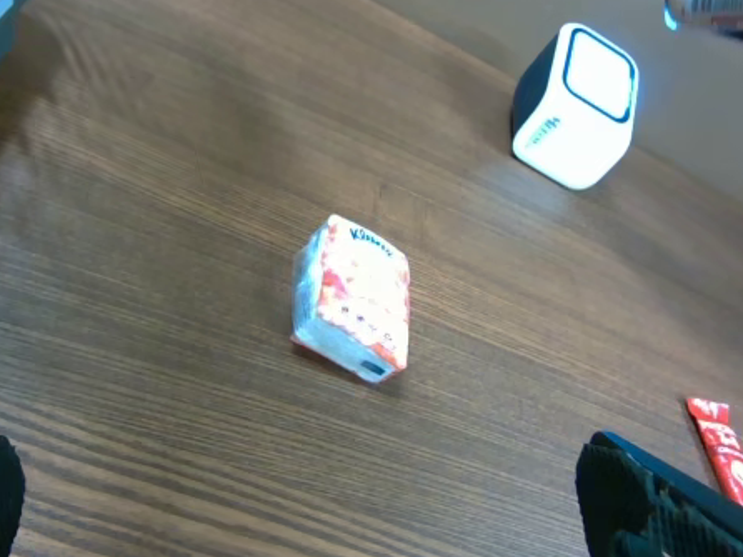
- From the wrist camera view, how far is the red stick sachet from the fingertips, in cm? Roughly is fine.
- 40 centimeters
